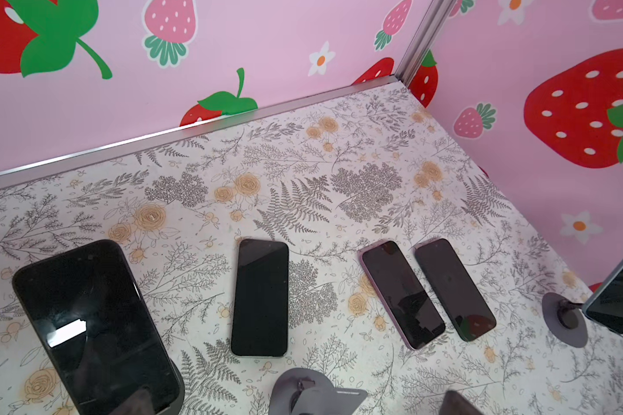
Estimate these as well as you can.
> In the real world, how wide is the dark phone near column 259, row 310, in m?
0.066 m.
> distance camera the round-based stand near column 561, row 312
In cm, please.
47.0 cm.
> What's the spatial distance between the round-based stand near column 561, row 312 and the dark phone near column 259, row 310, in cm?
48.5 cm.
